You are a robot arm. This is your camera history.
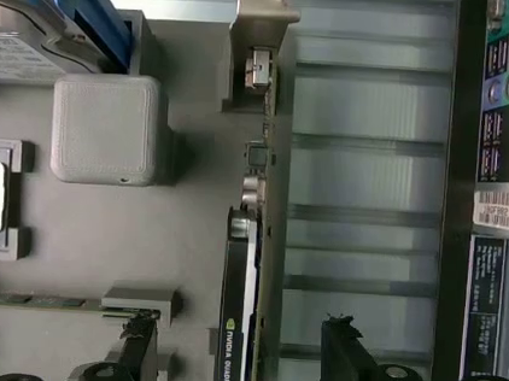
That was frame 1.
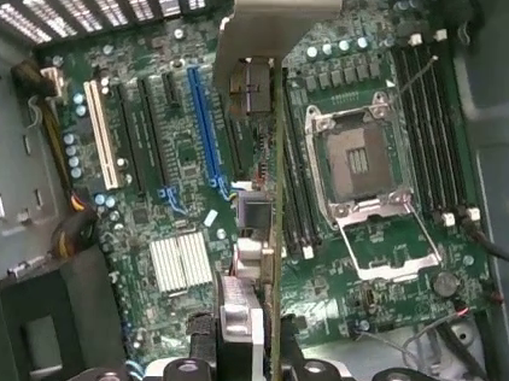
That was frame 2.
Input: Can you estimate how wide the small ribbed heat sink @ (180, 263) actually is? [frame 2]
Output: 4.4 cm or so.
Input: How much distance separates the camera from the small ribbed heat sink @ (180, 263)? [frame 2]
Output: Looks like 38.5 cm.
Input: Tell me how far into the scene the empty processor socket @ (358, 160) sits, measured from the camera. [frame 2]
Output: Close to 38.5 cm.
